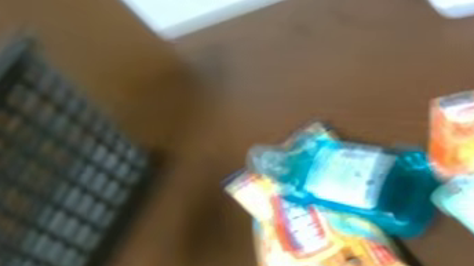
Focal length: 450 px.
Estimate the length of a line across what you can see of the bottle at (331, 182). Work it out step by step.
Real size: about 16.7 cm
Endpoints: (255, 171), (428, 196)
Size in pixels = sqrt((428 - 255)^2 + (196 - 171)^2) = 175 px
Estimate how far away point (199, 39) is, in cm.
91.1
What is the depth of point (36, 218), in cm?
56.9
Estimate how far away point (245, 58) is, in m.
0.736
